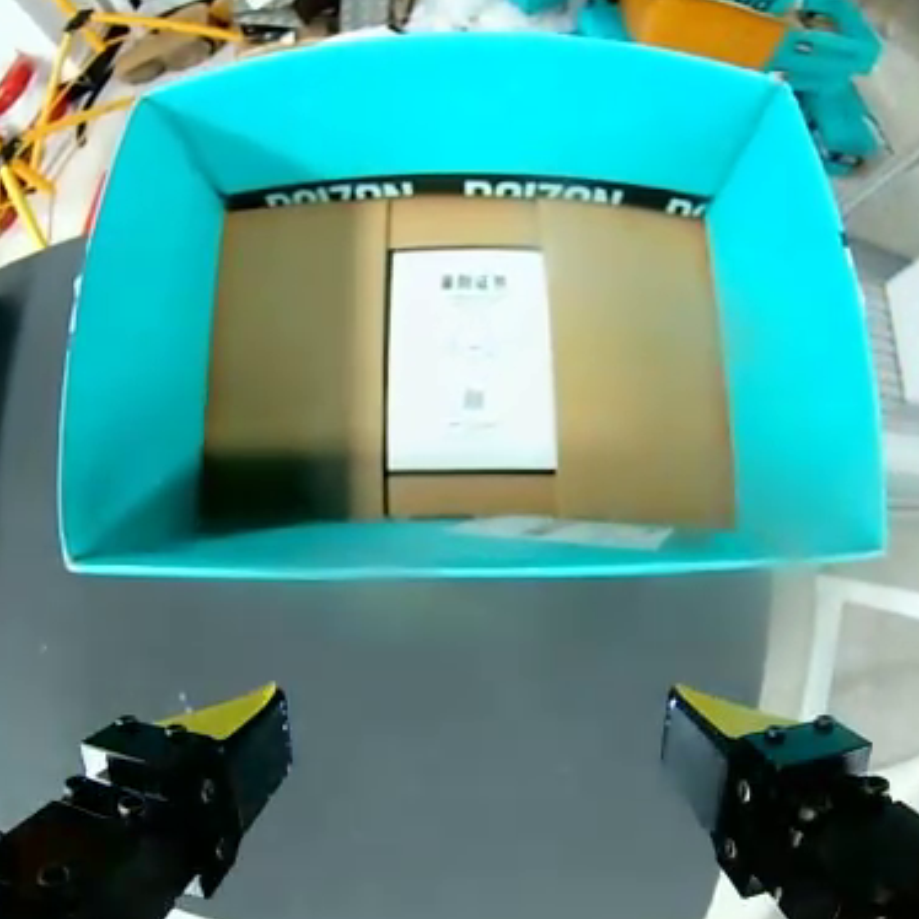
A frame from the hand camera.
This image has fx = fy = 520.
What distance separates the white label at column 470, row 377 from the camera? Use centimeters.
About 34.8 cm
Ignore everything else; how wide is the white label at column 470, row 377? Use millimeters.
About 113 mm
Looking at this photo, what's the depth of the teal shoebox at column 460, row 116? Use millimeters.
About 259 mm
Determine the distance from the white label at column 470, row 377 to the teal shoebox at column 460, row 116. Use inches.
About 7.2 in
